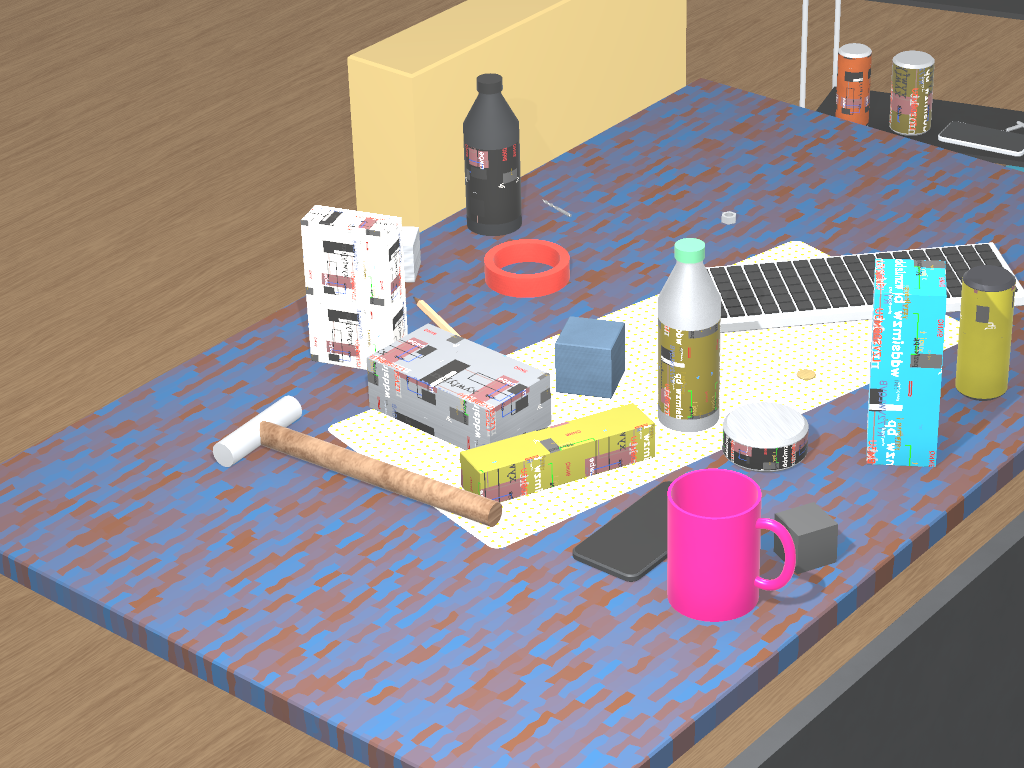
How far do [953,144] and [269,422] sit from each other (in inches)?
71.27

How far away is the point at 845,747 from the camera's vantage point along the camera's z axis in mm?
2056

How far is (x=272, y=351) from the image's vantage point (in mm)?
2785

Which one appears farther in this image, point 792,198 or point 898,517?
point 792,198

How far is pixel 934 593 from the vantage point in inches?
84.03

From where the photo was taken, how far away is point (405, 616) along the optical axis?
7.720 feet

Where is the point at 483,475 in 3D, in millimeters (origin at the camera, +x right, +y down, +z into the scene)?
(-27, 88, 2487)

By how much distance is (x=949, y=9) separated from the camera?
12.989ft

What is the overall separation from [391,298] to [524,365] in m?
0.17

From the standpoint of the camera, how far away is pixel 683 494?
7.703 ft

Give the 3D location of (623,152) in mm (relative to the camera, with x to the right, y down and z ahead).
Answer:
(138, -286, 3195)

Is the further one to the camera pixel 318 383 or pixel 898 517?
pixel 318 383

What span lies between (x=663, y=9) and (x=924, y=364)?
1706 mm

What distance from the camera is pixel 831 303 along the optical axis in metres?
2.81

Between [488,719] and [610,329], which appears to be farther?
[610,329]

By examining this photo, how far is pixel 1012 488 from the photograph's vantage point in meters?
3.69

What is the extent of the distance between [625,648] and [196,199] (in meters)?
2.43
